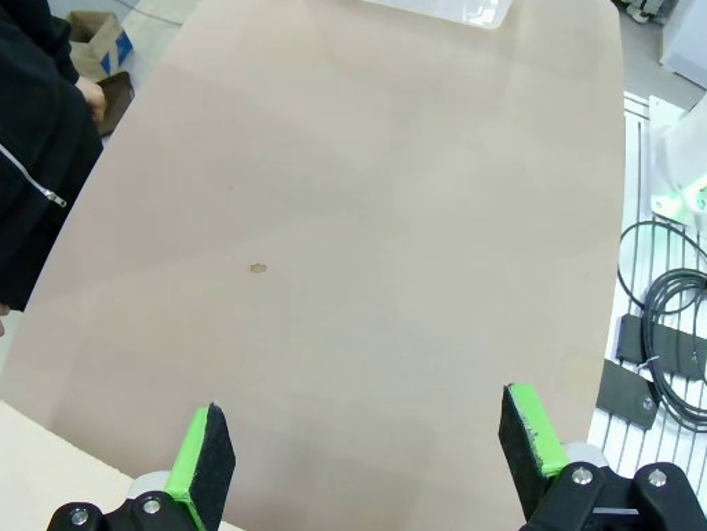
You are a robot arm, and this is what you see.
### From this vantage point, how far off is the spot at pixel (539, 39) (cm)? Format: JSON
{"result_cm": 59.5}

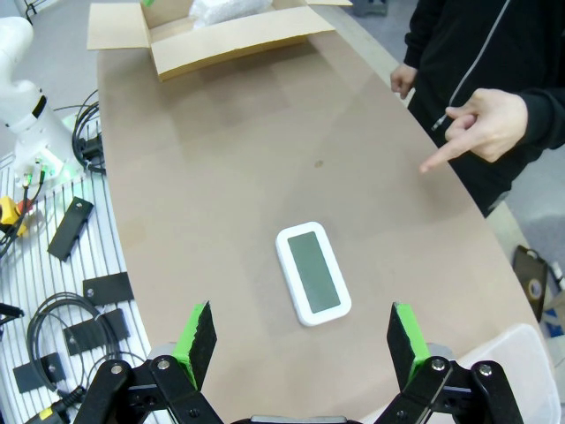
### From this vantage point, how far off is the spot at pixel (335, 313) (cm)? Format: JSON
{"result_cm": 39.8}

